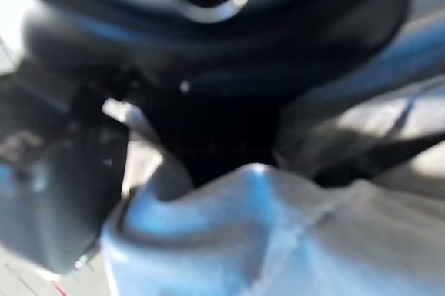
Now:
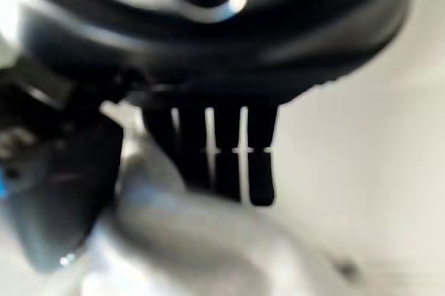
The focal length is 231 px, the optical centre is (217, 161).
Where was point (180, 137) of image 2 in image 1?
moved
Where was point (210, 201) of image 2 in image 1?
moved
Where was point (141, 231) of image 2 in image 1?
moved
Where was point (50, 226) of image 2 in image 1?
on the gripper
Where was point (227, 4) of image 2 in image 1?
moved
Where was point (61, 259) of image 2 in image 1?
on the gripper
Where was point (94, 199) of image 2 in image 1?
on the gripper
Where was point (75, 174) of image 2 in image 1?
on the gripper
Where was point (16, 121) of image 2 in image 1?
on the gripper
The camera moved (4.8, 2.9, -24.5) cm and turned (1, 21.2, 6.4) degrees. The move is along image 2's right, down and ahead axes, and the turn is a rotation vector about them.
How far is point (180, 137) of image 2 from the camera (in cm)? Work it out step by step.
In image 1: it moved, so can't triangulate
Depth ≈ 10.3 cm
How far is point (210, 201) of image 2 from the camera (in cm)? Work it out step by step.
In image 1: it moved, so can't triangulate
Depth ≈ 7.6 cm
